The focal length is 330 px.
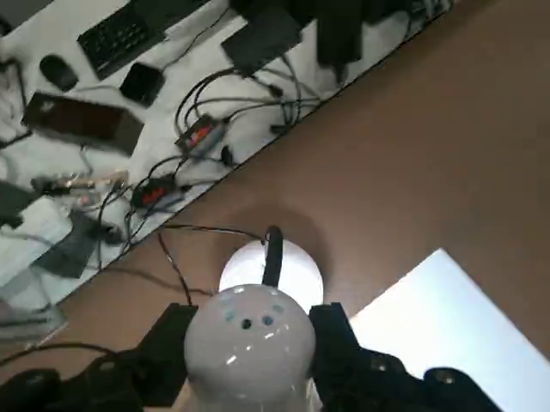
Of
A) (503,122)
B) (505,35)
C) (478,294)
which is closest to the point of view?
(478,294)

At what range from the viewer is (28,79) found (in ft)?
2.577

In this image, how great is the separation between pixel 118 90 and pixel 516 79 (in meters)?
0.796

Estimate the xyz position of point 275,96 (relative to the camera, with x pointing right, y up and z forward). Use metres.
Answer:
(-0.004, 0.224, 0.657)

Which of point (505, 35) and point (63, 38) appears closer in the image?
point (505, 35)

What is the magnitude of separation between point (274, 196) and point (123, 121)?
0.335 meters

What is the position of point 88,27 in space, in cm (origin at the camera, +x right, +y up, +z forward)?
(-45.7, 44.1, 79.8)

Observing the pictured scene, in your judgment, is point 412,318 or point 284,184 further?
point 284,184

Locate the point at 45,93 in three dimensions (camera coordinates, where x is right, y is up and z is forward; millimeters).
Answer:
(-486, 243, 691)

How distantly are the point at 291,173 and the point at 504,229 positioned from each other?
1.187 feet

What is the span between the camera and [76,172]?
695 mm

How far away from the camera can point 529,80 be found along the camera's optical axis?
1.919ft

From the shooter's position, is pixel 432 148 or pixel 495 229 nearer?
pixel 495 229

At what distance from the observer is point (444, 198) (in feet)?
1.829

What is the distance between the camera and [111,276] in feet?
2.032

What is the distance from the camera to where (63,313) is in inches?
24.25

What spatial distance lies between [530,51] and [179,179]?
69.2 centimetres

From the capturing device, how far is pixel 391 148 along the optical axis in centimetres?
59.5

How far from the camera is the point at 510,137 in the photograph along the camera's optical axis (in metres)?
0.565

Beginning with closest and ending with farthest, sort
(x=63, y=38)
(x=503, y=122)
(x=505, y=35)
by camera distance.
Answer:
(x=503, y=122) < (x=505, y=35) < (x=63, y=38)

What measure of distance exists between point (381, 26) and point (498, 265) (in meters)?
0.505

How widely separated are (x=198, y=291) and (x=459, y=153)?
516 mm

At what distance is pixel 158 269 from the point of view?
1.995 feet
